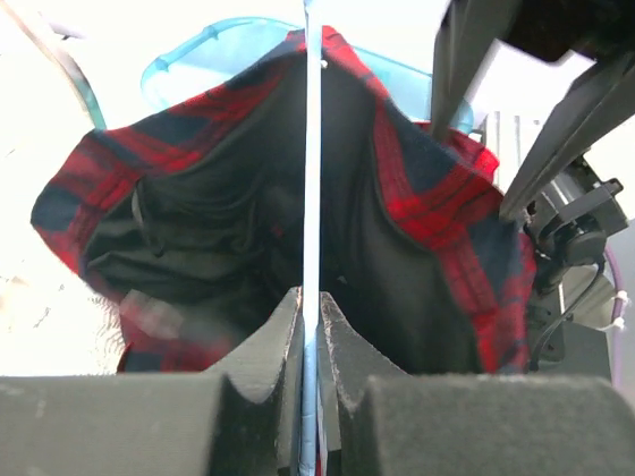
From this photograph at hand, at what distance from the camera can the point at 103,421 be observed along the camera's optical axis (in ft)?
0.10

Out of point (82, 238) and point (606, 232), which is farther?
point (606, 232)

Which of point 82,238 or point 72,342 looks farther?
point 72,342

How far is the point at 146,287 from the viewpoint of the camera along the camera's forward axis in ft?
1.08

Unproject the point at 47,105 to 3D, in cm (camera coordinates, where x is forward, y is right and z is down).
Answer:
(58.9, -36.2, -17.7)

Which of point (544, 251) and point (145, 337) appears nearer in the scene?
point (145, 337)

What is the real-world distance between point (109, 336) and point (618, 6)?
416 mm

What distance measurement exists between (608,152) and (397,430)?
41.3 centimetres

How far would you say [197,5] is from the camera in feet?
2.10

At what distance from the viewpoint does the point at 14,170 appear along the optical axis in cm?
50.9

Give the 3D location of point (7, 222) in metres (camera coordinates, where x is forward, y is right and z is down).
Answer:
(0.463, -0.328, -0.016)

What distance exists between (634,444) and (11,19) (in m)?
0.46

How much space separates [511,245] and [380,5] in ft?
1.57

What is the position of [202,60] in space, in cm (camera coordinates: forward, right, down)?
(58.6, -15.1, -23.3)

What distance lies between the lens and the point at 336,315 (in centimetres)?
11.6

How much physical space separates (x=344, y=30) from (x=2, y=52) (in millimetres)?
512

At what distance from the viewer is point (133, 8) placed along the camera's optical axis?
670mm

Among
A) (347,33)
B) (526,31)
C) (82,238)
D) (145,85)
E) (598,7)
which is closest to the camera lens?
(598,7)

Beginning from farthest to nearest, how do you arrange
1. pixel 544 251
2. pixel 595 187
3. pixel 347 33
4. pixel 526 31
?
pixel 347 33, pixel 544 251, pixel 595 187, pixel 526 31

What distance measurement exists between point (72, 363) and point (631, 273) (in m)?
0.59

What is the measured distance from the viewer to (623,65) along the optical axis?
0.526 ft

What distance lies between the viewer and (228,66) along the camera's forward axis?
2.043 ft

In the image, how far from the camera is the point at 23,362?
0.37 meters
